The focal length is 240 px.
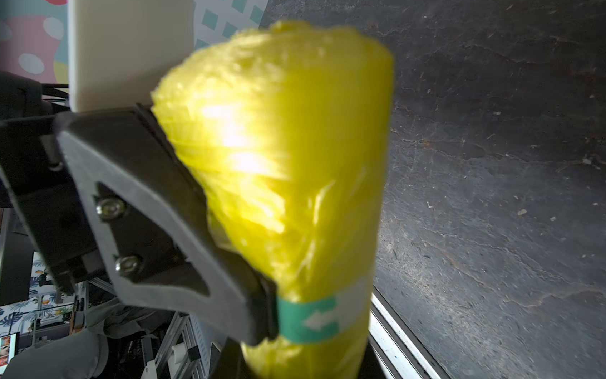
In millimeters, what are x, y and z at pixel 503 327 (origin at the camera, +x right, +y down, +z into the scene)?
(182, 117, 228)

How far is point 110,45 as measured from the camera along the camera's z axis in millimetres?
84

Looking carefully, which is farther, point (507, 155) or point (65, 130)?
point (507, 155)

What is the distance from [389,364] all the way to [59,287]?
0.130m

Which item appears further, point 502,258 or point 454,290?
point 454,290

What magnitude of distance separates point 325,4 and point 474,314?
0.454m

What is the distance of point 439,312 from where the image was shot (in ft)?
0.862

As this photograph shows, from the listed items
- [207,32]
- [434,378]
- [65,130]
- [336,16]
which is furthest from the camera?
[207,32]

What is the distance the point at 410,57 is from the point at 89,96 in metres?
0.327

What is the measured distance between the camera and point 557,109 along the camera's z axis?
214 millimetres

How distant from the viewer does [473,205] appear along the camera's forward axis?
24.9 cm

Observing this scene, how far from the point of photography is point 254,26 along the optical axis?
22.84 inches

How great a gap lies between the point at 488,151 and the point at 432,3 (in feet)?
0.589

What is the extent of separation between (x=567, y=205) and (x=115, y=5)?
31.8 cm

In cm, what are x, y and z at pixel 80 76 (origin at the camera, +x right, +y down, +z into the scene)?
(-7.9, -3.8, 8.1)

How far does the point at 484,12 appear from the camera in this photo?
0.253 metres

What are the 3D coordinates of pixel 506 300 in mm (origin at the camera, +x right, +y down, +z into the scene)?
(185, 94, 228)

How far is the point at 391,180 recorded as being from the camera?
0.307 meters

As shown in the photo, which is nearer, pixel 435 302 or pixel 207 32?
pixel 435 302

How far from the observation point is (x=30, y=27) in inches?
14.99

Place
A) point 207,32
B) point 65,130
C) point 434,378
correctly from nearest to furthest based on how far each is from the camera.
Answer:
point 65,130 < point 434,378 < point 207,32

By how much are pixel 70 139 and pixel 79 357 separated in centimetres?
229.4

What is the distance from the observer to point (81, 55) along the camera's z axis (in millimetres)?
80
